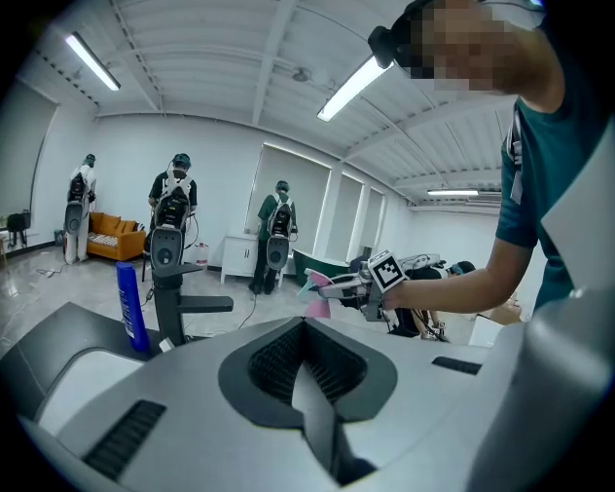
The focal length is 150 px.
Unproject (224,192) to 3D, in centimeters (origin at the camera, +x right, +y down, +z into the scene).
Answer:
(-155.0, -99.6, 243.0)

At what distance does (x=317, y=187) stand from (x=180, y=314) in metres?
3.38

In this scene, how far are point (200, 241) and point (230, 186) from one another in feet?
3.80

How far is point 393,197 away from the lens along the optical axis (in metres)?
3.99

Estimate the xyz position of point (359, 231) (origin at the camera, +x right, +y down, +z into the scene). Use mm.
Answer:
(1383, -388, 3759)

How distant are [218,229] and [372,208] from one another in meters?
3.82

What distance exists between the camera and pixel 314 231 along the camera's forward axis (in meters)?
3.41

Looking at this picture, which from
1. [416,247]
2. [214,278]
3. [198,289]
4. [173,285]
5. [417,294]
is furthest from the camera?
[416,247]

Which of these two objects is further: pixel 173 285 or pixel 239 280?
pixel 239 280

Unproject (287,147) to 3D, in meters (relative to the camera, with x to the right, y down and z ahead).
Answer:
(-0.424, -2.082, 2.741)

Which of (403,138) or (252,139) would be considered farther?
(252,139)

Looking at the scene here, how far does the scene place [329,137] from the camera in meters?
2.56

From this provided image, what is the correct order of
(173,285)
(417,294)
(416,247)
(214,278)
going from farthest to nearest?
1. (416,247)
2. (214,278)
3. (417,294)
4. (173,285)

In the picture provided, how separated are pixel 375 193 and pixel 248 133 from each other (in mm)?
3492

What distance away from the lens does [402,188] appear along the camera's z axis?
373.7 centimetres

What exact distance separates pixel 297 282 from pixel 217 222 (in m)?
1.96

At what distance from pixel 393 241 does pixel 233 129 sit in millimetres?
5127

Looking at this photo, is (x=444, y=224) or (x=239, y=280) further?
(x=444, y=224)

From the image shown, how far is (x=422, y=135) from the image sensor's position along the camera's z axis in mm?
1684

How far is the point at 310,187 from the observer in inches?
124.44

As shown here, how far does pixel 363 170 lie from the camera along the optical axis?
3.20 meters

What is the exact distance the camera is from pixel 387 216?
4.00 meters

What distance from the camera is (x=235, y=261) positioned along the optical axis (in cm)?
220.6
